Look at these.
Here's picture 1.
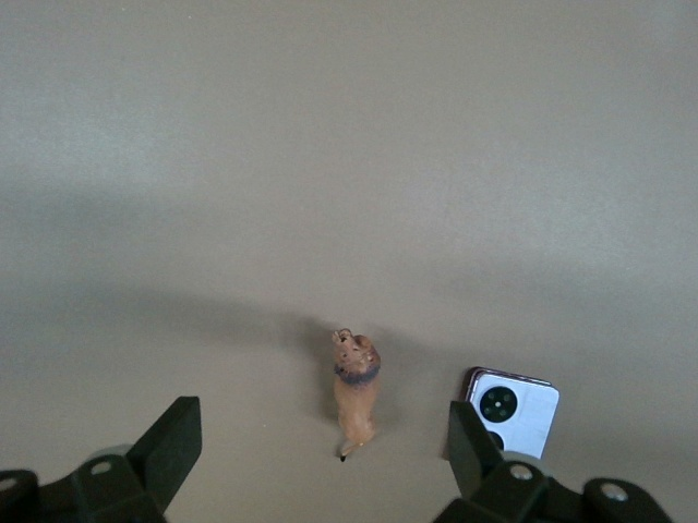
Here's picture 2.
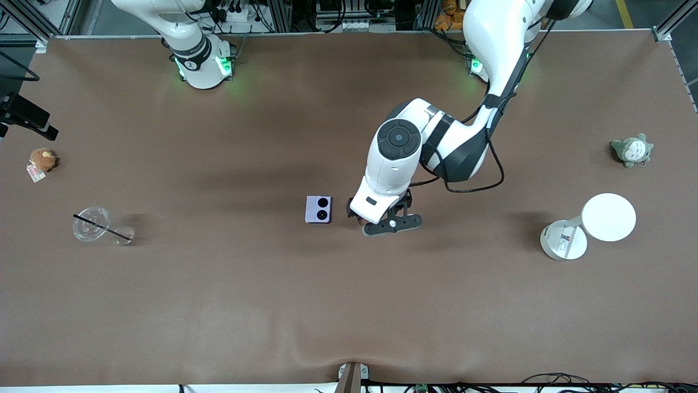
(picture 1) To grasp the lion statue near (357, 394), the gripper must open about 0.030 m.
